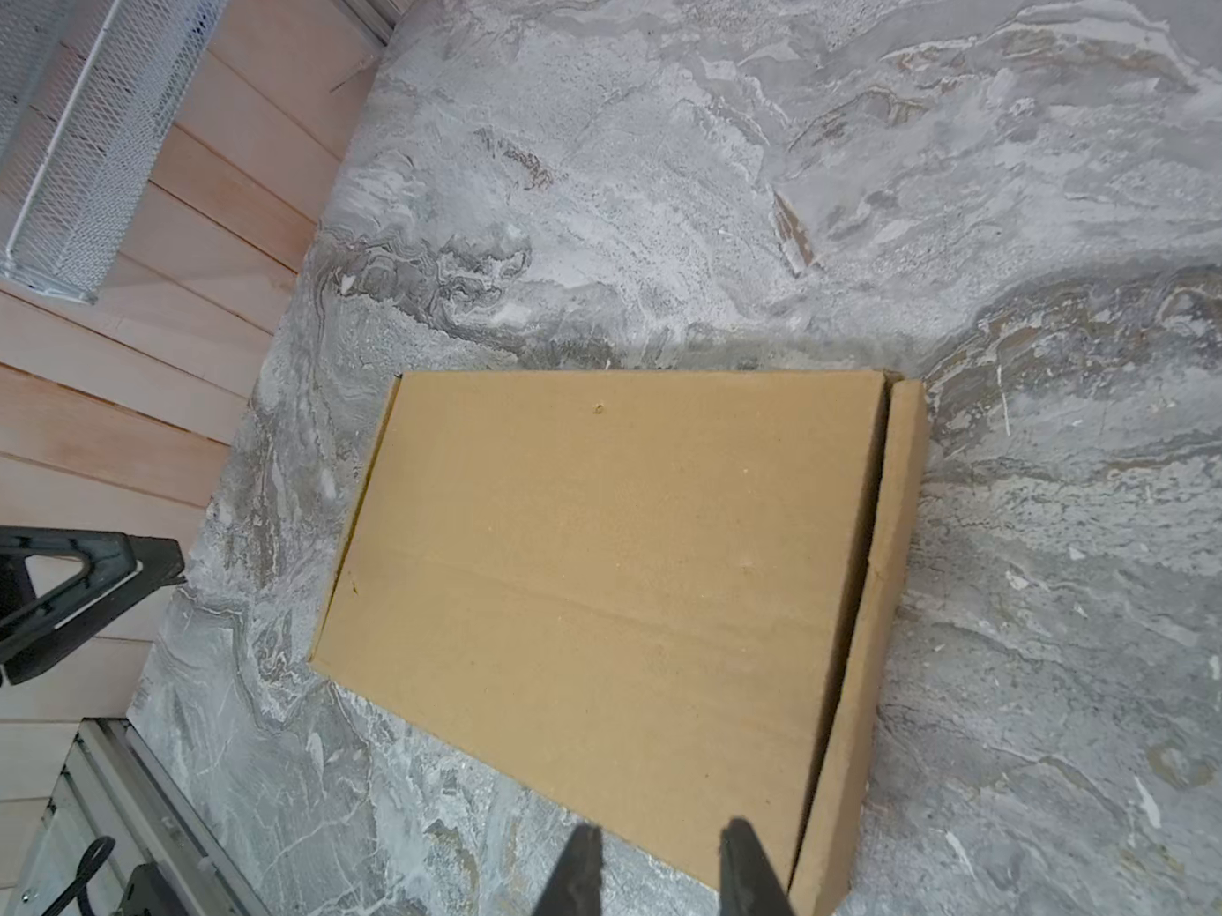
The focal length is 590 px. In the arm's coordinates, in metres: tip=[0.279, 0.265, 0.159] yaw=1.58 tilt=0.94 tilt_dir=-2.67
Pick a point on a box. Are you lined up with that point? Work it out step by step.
Box: at (620, 569)
Going straight down, the gripper lands at: (650, 853)
Error right in the image: about -0.071 m
Error up in the image: about 0.074 m
Image right, in the arm's axes = (cos(yaw), sin(yaw)) = (cos(1.58), sin(1.58)) = (-0.009, 1.000)
Image up, in the arm's axes = (-sin(yaw), cos(yaw)) = (-1.000, -0.009)
Move = error right * image right + error up * image up = -0.071 * (-0.009, 1.000) + 0.074 * (-1.000, -0.009) = (-0.073, -0.072) m
New position = tip + move = (0.279, 0.265) + (-0.073, -0.072) = (0.206, 0.193) m
Length of the move = sqrt((-0.073)^2 + (-0.072)^2) = 0.103 m
Lined up (within 0.02 m)? 0.103 >= 0.02, so no
